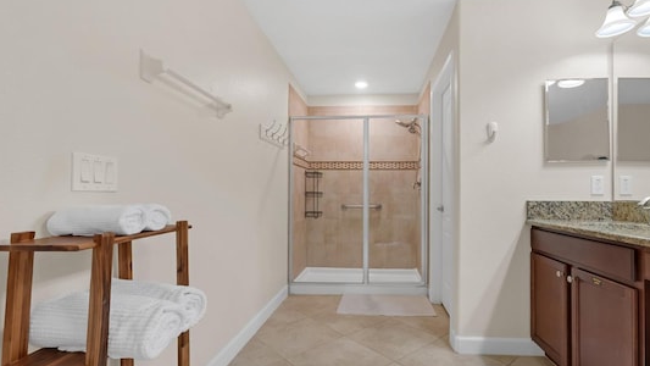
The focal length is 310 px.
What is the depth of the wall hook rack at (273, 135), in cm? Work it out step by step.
Edge pixels: (258, 133), (288, 133)
Real size ≈ 28.1 cm
Apparent size = 288 − 258 = 30 px
Depth = focal length × real size ÷ apparent size = 310 × 28.1 ÷ 30 = 290.4 cm
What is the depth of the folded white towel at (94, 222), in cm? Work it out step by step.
Edge pixels: (45, 222), (144, 219)
Real size ≈ 26.5 cm
Apparent size = √((144 − 45)² + (222 − 219)²) = 99 px
Depth = focal length × real size ÷ apparent size = 310 × 26.5 ÷ 99 = 83.0 cm
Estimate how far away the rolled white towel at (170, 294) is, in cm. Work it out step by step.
Edge pixels: (114, 278), (201, 318)
Real size ≈ 29.2 cm
Apparent size = √((201 − 114)² + (318 − 278)²) = 96 px
Depth = focal length × real size ÷ apparent size = 310 × 29.2 ÷ 96 = 94.3 cm
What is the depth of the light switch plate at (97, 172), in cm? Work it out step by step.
Edge pixels: (71, 171), (117, 171)
Real size ≈ 15.1 cm
Apparent size = 117 − 71 = 46 px
Depth = focal length × real size ÷ apparent size = 310 × 15.1 ÷ 46 = 101.8 cm
